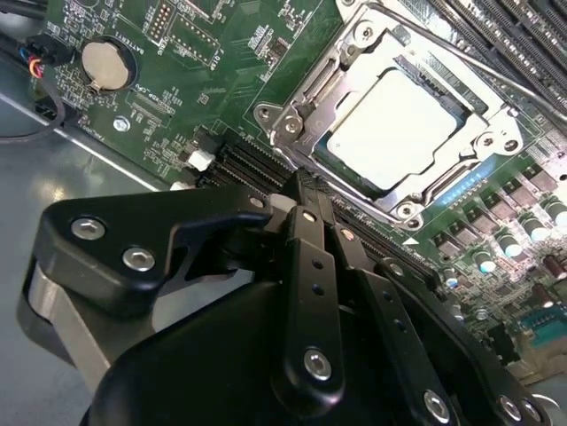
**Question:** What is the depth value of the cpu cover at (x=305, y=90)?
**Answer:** 145 millimetres, roughly.

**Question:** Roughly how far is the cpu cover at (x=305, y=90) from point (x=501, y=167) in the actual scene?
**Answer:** Approximately 96 millimetres.

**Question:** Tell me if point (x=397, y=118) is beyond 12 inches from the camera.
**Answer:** no

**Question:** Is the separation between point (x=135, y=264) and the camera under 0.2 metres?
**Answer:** yes

